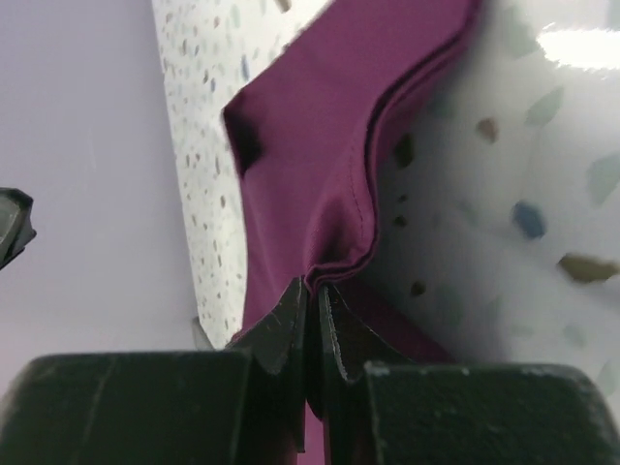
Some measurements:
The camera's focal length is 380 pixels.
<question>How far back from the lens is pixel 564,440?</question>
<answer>2.9 cm</answer>
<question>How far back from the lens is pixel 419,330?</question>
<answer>21.1 cm</answer>
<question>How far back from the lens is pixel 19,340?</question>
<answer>66.3 cm</answer>
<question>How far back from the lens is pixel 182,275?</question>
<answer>78.6 cm</answer>
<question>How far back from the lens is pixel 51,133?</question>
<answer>55.7 cm</answer>
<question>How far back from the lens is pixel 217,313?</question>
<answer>64.1 cm</answer>
